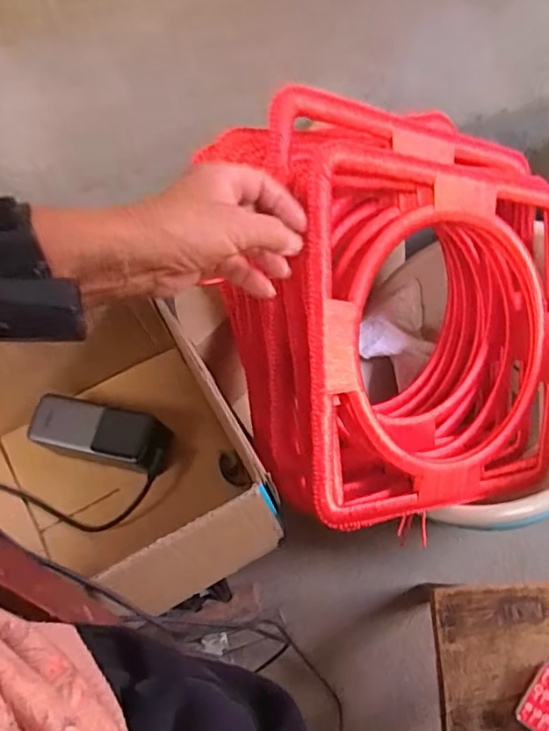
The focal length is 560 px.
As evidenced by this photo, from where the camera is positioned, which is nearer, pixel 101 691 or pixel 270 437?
pixel 101 691

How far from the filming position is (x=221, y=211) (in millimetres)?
383

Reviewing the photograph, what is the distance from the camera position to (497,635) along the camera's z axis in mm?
425

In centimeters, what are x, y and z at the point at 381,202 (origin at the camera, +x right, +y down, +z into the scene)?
(11.0, -15.5, 58.6)

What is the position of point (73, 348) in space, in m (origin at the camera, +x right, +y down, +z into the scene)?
(-0.209, -0.010, 0.657)

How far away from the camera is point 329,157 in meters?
0.509

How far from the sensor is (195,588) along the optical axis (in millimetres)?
529

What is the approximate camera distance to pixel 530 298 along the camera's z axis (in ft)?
2.043

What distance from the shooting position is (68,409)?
62.9 centimetres

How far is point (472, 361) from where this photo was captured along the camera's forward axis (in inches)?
26.22

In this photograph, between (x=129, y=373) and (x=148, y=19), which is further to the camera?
(x=129, y=373)

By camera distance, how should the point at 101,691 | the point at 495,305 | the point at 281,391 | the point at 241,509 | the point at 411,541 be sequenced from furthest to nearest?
the point at 411,541 → the point at 495,305 → the point at 281,391 → the point at 241,509 → the point at 101,691

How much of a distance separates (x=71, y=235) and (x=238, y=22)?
37.8cm

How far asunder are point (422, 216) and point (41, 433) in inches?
17.22

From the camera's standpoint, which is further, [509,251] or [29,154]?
[29,154]

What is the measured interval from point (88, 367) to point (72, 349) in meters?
0.027

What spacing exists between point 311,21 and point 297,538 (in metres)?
0.603

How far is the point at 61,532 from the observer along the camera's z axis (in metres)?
0.617

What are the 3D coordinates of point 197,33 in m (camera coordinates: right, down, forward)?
(-0.066, -0.307, 0.627)

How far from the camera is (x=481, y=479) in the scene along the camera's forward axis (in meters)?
0.596

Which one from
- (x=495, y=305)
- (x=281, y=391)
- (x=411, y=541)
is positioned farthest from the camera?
(x=411, y=541)

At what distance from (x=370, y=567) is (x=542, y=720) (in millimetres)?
388

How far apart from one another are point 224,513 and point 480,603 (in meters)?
0.234
